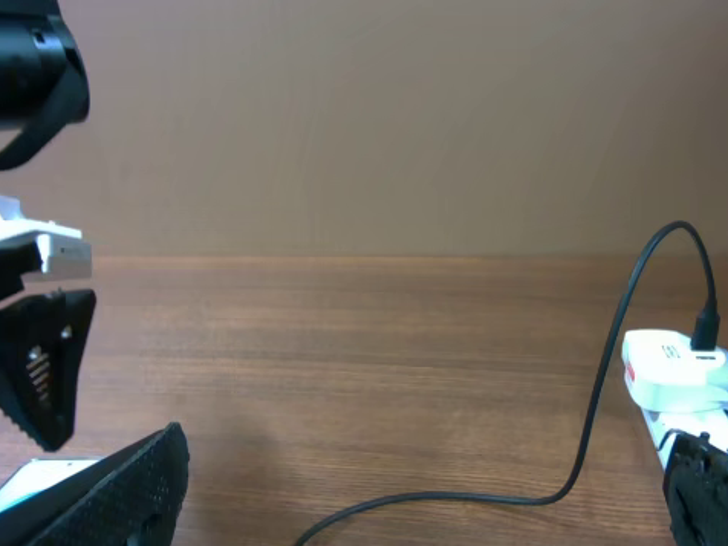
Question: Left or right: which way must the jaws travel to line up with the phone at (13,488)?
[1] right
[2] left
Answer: 2

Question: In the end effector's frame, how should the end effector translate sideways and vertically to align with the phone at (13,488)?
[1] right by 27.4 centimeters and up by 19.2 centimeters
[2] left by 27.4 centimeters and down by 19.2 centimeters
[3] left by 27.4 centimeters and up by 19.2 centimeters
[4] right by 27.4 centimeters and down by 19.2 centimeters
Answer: 2

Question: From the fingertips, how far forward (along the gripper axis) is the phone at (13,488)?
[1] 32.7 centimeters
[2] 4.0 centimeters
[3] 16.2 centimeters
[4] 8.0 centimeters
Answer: 3

